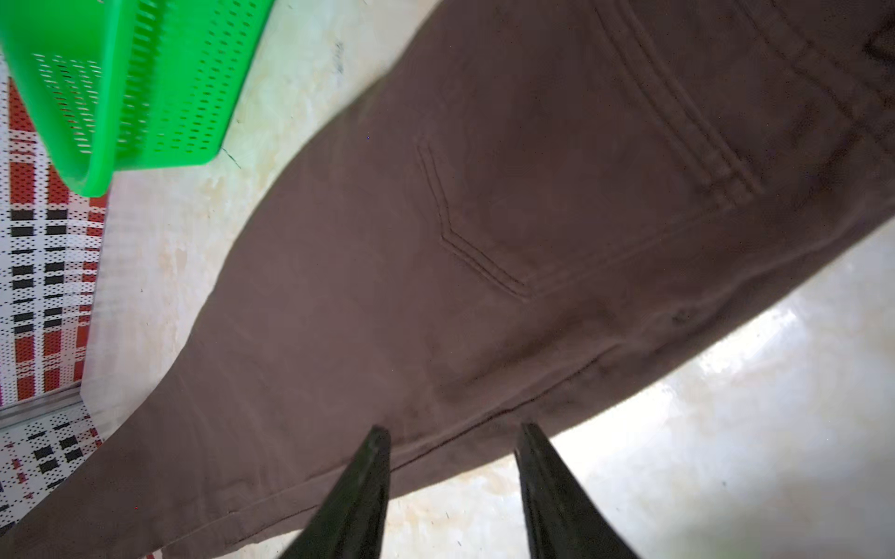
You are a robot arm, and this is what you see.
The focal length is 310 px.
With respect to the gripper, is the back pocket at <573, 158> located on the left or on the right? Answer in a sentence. In this image, the back pocket at <573, 158> sits on the gripper's right.
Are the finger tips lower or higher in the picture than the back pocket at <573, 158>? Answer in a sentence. The finger tips are lower in the picture.
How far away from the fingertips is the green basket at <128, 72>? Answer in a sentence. From the fingertips, the distance to the green basket at <128, 72> comes to 30.4cm.
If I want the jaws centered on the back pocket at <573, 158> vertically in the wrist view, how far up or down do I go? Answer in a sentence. Relative to where the jaws point in the wrist view, the back pocket at <573, 158> is 6.7cm up.
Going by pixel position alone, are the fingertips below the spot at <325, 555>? No.
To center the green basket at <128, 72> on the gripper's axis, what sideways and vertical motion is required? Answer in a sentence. To line the gripper up with the green basket at <128, 72> in its own frame, it should move 21.8cm left and 10.8cm up.
